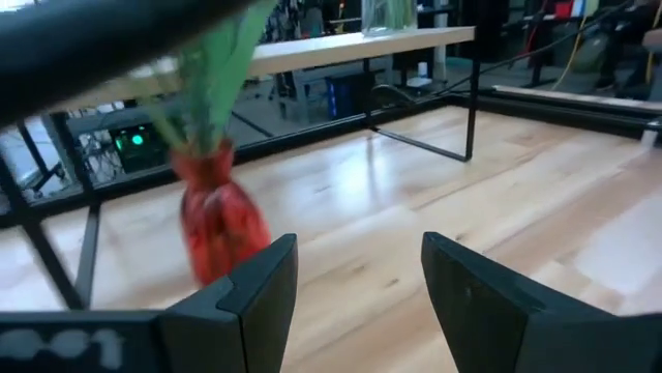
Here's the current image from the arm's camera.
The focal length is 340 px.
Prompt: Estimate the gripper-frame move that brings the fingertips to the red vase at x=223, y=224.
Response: 73 millimeters left / 29 millimeters down / 77 millimeters forward

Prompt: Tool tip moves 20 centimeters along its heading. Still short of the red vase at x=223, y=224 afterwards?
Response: no

